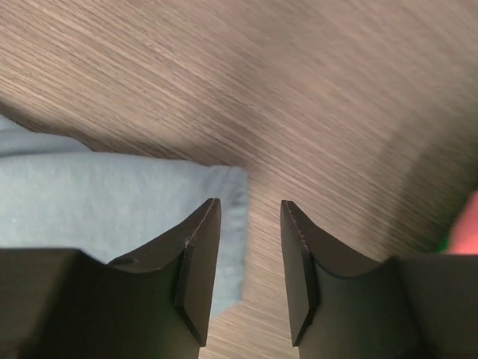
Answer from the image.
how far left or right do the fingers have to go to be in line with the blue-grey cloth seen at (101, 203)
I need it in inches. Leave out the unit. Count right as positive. -3.7
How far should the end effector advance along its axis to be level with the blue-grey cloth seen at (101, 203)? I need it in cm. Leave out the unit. 2.4
